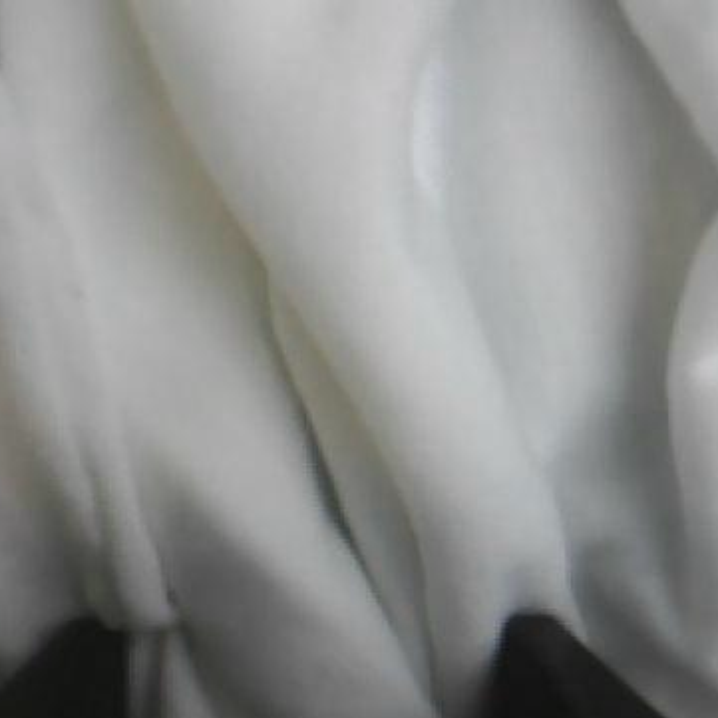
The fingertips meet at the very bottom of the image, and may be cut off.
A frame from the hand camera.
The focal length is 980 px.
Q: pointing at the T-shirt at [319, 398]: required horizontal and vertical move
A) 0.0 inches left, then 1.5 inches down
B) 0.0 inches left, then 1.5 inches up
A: B
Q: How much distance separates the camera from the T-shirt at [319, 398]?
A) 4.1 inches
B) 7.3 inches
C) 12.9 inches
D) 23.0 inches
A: A
